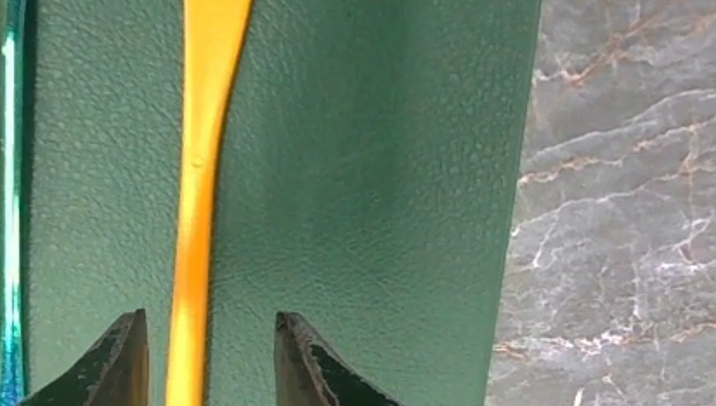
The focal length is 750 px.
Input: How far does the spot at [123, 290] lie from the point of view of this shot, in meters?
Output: 0.167 meters
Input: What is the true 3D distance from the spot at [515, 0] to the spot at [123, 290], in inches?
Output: 4.0 inches
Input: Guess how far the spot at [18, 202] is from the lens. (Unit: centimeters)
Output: 15.6 centimeters
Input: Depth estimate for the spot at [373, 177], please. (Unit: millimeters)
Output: 162 millimeters
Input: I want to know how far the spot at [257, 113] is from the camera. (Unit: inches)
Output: 6.1 inches
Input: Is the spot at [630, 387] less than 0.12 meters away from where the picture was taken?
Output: No
